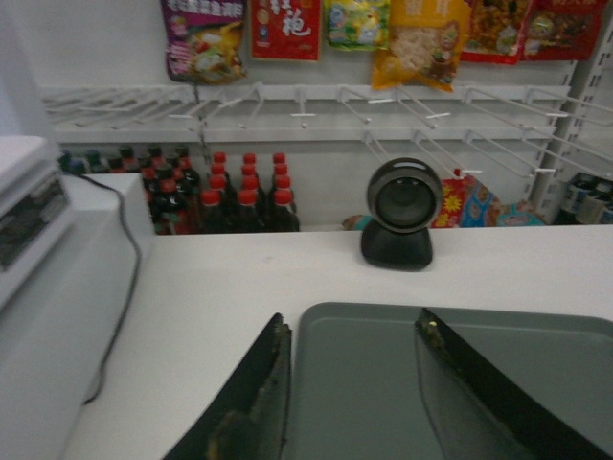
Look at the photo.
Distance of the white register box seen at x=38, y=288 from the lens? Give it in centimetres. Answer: 28.5 cm
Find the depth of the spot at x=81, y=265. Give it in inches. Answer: 12.6 in
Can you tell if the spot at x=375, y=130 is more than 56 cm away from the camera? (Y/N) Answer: Y
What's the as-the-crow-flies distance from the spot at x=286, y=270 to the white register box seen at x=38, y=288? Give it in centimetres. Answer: 26.6 cm
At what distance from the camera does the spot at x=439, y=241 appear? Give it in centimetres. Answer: 55.2 cm
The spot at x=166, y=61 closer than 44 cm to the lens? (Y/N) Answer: N
